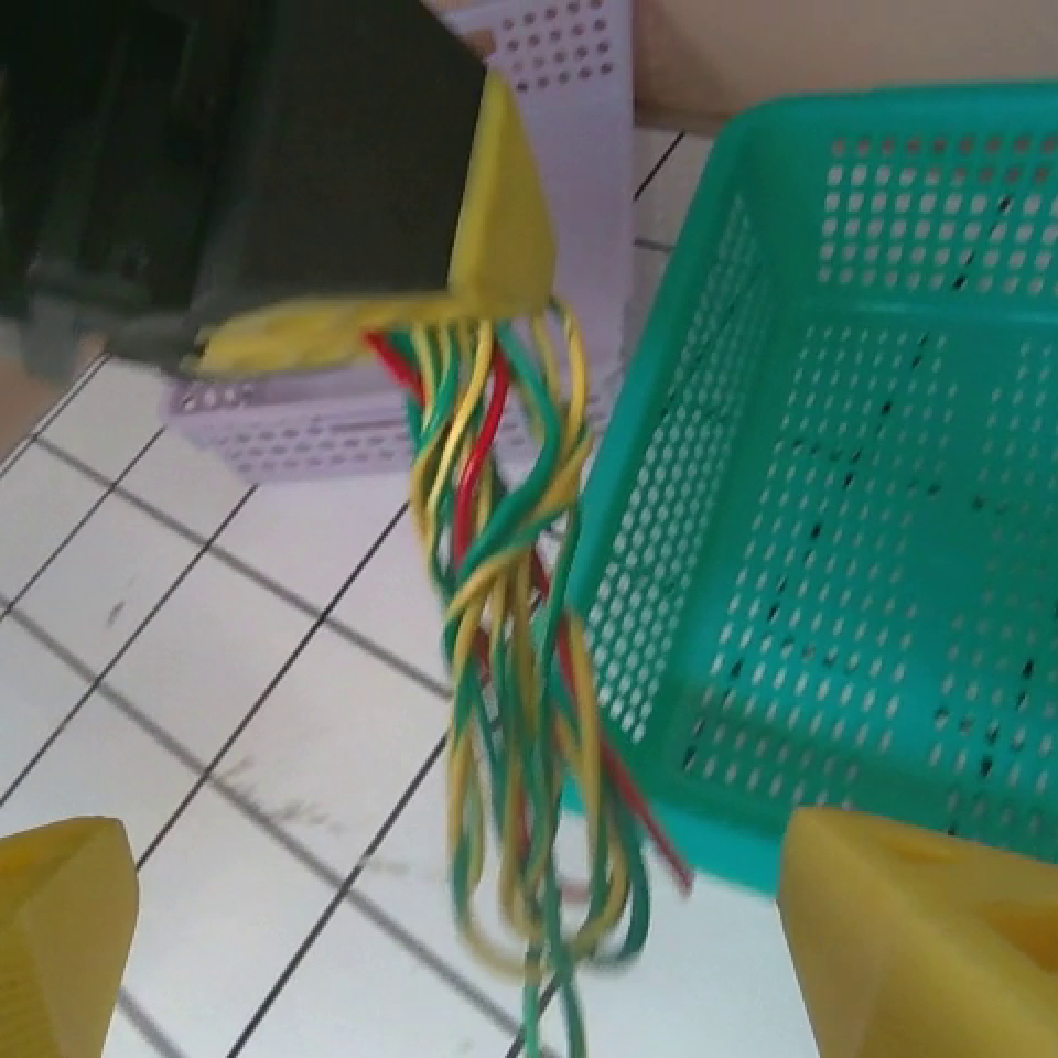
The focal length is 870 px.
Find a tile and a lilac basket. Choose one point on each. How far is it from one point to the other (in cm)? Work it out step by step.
Tile: pixel (219, 640), depth ≈ 48.6 cm
Lilac basket: pixel (316, 424), depth ≈ 45.4 cm
Offset in the image plane ≈ 13.0 cm
Depth offset = 48.6 - 45.4 = 3.2 cm
Total distance = sqrt(offset in the image plane^2 + depth offset^2) = sqrt(13.0^2 + 3.2^2) = 13.4 cm
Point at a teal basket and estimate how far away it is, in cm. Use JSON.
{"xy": [860, 578], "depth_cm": 39.0}
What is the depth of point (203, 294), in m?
0.12
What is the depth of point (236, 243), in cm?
11.3
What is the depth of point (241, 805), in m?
0.43
